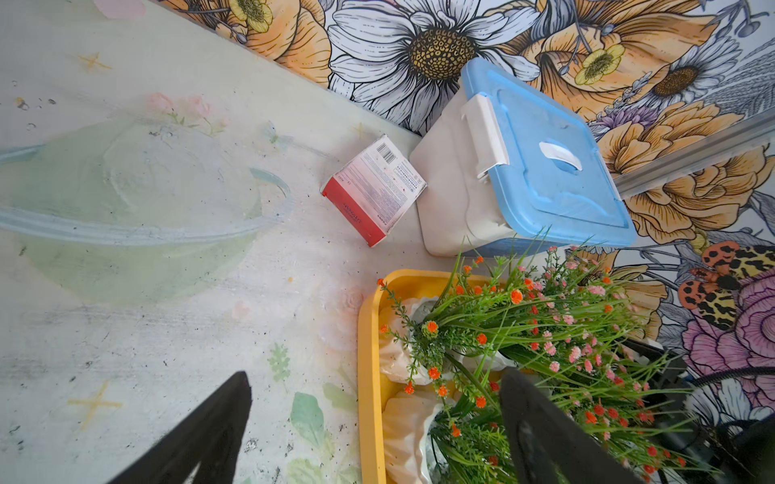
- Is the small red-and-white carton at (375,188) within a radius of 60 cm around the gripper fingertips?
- yes
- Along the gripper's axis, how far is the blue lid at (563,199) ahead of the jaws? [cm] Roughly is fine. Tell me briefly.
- Estimated 27 cm.
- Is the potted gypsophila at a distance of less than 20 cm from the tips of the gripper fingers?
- no
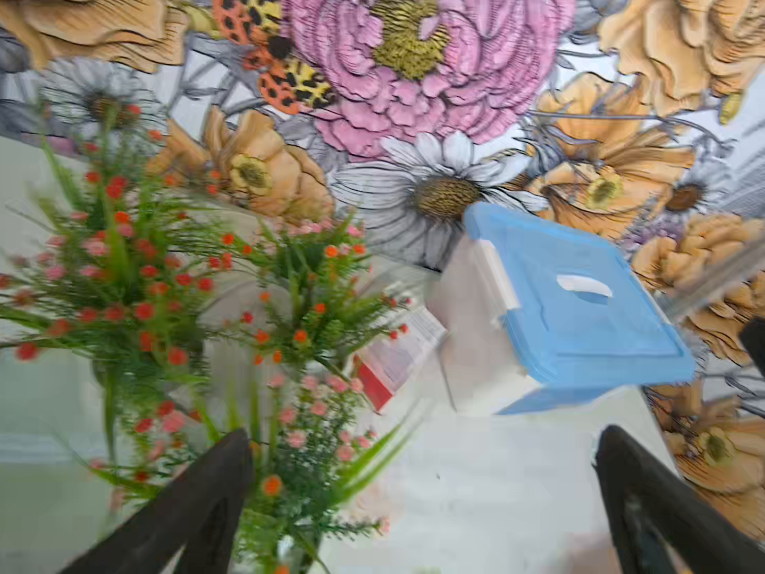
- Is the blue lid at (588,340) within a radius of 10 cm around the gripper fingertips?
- no
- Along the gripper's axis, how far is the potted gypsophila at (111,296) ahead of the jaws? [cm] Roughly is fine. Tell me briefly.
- Estimated 13 cm.
